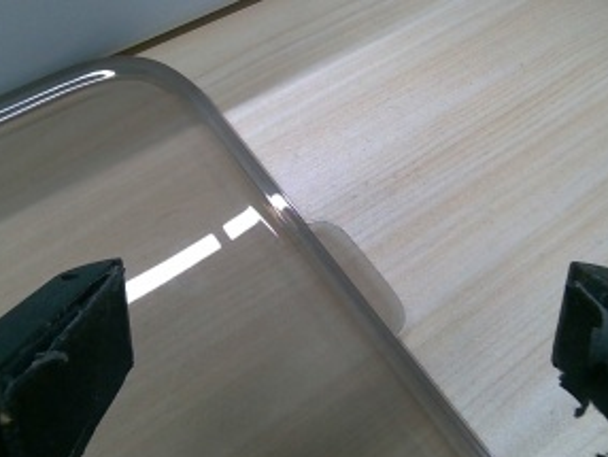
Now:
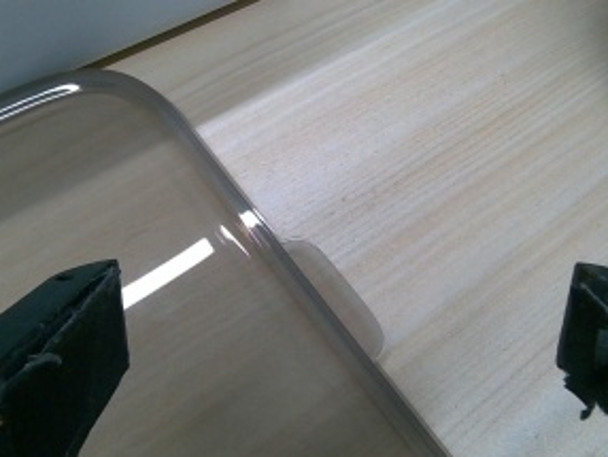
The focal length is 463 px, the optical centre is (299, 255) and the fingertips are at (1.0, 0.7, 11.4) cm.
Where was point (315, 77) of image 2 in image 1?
[339, 65]
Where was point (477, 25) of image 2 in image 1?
[498, 15]
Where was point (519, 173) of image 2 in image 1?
[537, 160]
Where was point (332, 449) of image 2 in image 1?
[356, 418]
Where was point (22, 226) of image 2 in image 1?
[58, 206]
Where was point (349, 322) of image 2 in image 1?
[372, 299]
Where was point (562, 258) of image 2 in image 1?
[579, 242]
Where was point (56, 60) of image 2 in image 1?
[90, 48]
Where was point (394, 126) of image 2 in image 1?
[415, 114]
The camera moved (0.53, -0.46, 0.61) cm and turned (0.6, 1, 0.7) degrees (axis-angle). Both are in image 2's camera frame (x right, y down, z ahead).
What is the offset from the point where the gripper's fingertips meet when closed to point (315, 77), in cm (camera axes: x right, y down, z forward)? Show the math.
Match in image 1: (339, 65)
Lens distortion: small
Without the rotation = (339, 65) rotated by (-0.6, -1, -0.7) degrees = (328, 70)
Shift in x = 328 − 315 = 13 px
Pixels from centre = 328 − 299 = 29 px
Depth = (focal length × move right − pixels from centre × move ahead) / shift = (463 × 0.53 − 29 × 0.61) / 13 = (245.39 − 17.69) / 13 = 227.7 / 13 = 17.5 cm
Right of the camera = (x − centre x) × depth / focal length = (315 − 299) × 17.5 / 463 = 0.6 cm
Down from the camera = (y − centre y) × depth / focal length = (77 − 255) × 17.5 / 463 = -6.7 cm
Offset = (right, down, depth) − fingertips = (0.6, -6.7, 17.5) − (1.0, 0.7, 11.4) = (-0.4, -7.4, 6.1) cm
Is that point where the fingertips would close? no
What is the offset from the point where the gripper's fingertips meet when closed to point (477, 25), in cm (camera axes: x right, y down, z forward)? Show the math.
Match in image 1: (498, 15)
Lens distortion: small
Without the rotation = (498, 15) rotated by (-0.6, -1, -0.7) degrees = (485, 20)
Shift in x = 485 − 477 = 8 px, too small to triangulate
Depth by eye ≈ 19.6 cm
Right of the camera = (x − centre x) × depth / focal length = (477 − 299) × 19.6 / 463 = 7.5 cm
Down from the camera = (y − centre y) × depth / focal length = (25 − 255) × 19.6 / 463 = -9.7 cm
Offset = (right, down, depth) − fingertips = (7.5, -9.7, 19.6) − (1.0, 0.7, 11.4) = (6.5, -10.4, 8.2) cm
Is that point where the fingertips would close? no
